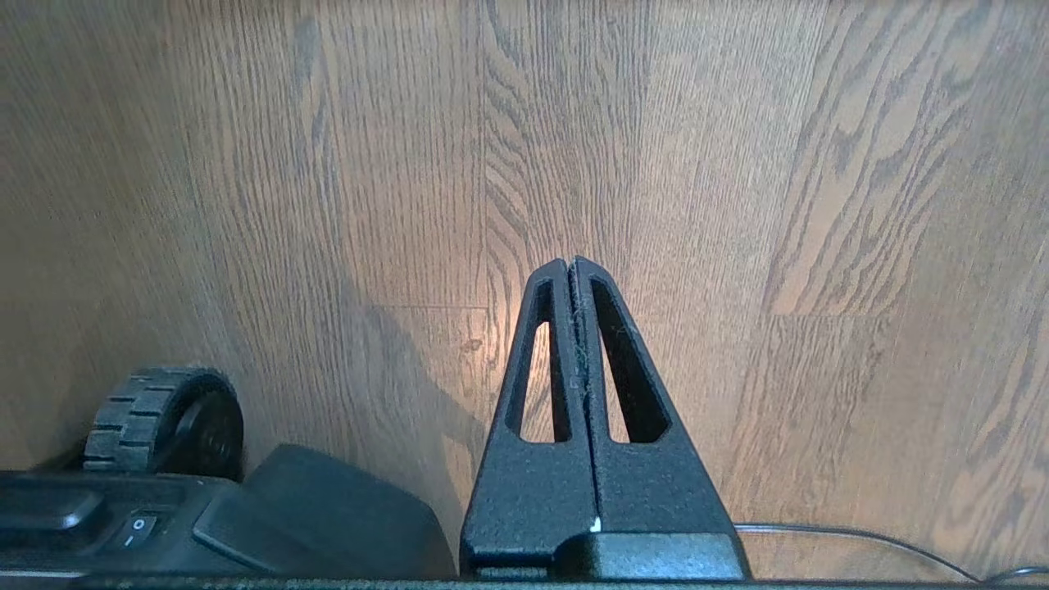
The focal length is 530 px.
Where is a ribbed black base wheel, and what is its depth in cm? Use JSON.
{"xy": [169, 423], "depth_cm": 43.2}
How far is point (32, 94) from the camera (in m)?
0.42
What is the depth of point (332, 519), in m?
0.45
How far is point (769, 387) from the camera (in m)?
0.51
